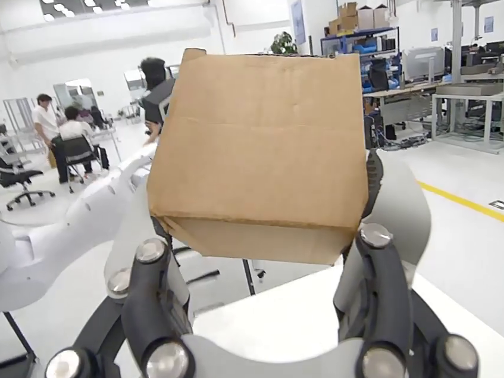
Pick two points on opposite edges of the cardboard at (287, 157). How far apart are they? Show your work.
True size ≈ 7.6 cm
Endpoints: (156, 153), (364, 160)
Apparent size = √((364 − 156)² + (160 − 153)²) = 208 px
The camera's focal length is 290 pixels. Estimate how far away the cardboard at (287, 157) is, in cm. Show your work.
Distance from the camera = focal length × true size / apparent size = 290 × 7.6 / 208 = 10.6 cm
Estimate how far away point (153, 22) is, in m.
6.212
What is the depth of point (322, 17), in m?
4.755
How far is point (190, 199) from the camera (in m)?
0.099
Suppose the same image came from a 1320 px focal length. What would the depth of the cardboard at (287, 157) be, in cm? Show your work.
Distance from the camera = focal length × true size / apparent size = 1320 × 7.6 / 208 = 48.2 cm
